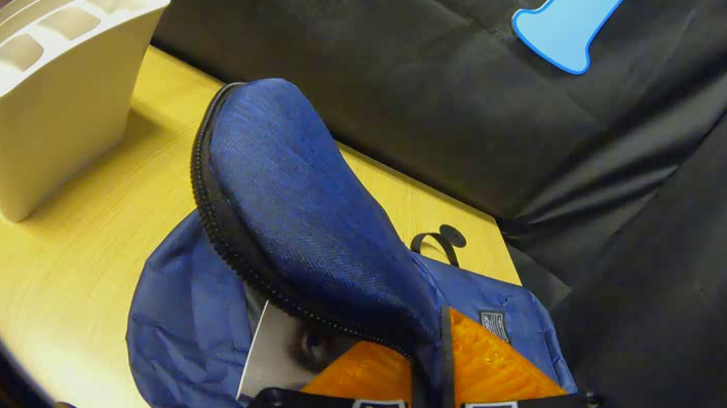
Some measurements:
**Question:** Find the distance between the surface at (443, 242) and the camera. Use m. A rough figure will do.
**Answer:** 0.44m

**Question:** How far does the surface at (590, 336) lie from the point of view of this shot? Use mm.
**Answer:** 519mm

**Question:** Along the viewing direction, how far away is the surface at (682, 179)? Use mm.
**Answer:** 400mm

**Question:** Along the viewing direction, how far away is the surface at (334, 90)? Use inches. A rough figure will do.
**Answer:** 18in

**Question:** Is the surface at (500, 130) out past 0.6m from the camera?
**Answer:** no

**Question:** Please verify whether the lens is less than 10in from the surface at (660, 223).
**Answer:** no

